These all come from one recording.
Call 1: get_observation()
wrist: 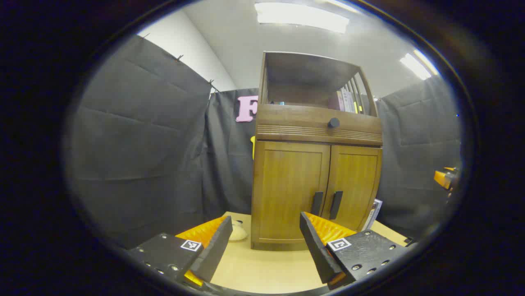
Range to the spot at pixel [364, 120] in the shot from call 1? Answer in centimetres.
33.0 cm

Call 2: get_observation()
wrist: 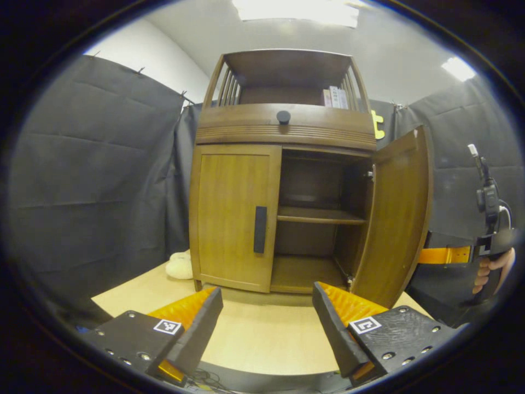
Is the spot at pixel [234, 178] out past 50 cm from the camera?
Nope

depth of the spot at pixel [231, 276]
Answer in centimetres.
25.6 cm

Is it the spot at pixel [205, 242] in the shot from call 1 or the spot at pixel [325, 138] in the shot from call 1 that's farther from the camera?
The spot at pixel [325, 138] in the shot from call 1

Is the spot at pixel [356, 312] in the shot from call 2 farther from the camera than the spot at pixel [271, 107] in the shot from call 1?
Nope

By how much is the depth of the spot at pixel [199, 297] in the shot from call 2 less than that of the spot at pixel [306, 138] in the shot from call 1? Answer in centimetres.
27.7 cm

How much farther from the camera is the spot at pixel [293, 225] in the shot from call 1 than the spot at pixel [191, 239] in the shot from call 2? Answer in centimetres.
10.0 cm

